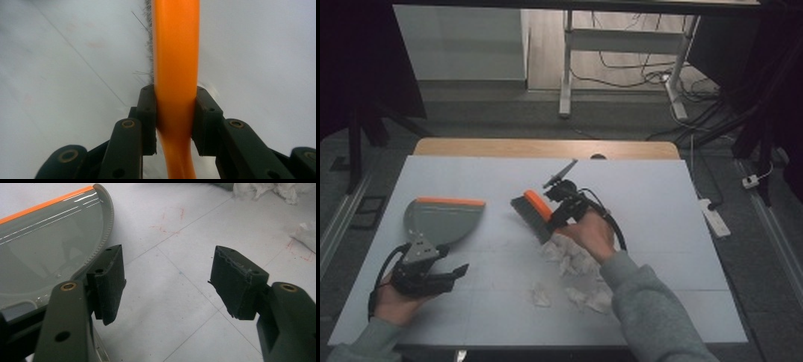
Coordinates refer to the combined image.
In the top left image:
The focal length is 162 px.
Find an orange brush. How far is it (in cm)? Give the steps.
Location: (175, 56)
Endpoints: (154, 89), (196, 89)
Apparent size = 196 - 154 = 42 px
Actual size ≈ 2.3 cm
Depth = focal length · actual size / apparent size = 162 · 2.3 / 42 = 8.9 cm
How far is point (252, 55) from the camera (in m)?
0.135
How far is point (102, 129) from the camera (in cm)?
16.0
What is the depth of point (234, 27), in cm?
14.0
